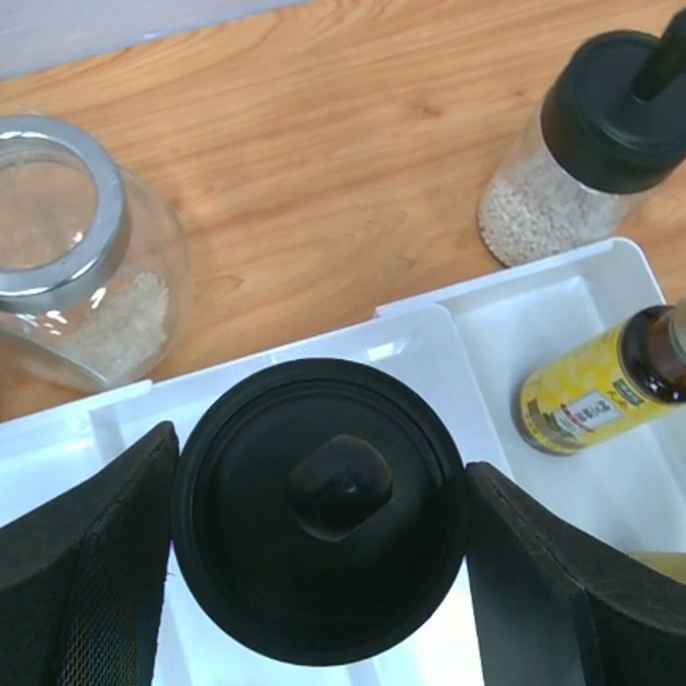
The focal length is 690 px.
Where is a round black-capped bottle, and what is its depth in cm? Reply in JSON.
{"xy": [618, 127], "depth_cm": 26.2}
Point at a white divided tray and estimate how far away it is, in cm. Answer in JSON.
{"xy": [655, 489], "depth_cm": 33.8}
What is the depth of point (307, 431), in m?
0.140
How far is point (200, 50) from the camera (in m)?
0.374
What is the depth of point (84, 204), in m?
0.236
